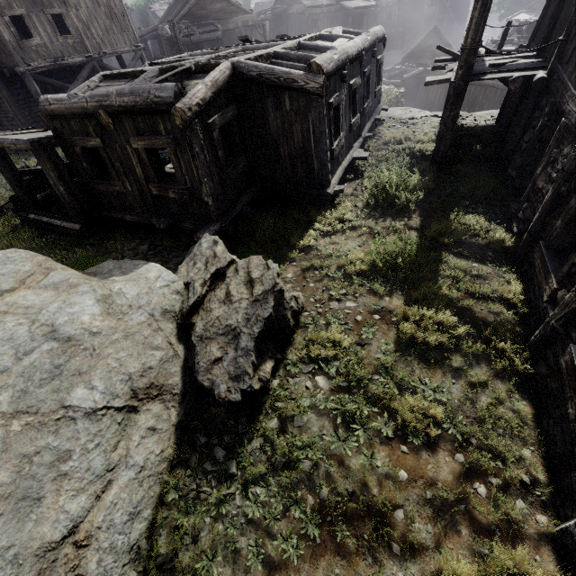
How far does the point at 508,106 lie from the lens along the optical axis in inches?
445

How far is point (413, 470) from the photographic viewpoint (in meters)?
3.67

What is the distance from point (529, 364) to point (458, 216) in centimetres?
435

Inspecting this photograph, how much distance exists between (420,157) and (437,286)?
7.12 m

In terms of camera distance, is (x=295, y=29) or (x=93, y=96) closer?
(x=93, y=96)

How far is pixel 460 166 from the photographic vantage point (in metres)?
9.41

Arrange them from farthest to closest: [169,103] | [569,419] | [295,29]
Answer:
[295,29] > [169,103] > [569,419]

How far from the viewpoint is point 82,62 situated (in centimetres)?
1778

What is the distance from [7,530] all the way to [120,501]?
968mm

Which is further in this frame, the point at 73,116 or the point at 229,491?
the point at 73,116

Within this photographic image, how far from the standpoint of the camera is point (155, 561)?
3285mm

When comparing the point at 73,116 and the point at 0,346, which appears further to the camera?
the point at 73,116

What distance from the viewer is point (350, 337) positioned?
5.25m

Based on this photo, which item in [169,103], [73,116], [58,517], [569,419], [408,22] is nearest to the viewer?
[58,517]

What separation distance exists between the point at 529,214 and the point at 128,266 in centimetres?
859

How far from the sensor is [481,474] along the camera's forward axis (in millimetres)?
3562

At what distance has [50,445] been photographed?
328 centimetres

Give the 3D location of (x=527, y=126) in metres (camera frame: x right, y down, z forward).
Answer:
(6.86, -4.62, 8.23)

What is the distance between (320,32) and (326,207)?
8374mm

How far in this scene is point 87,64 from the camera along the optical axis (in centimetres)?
1816

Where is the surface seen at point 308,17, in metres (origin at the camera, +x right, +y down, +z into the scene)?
(2.47, -32.98, 35.12)

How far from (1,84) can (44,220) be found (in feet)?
45.5

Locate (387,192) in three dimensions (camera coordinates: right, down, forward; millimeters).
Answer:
(2932, -2826, 8492)
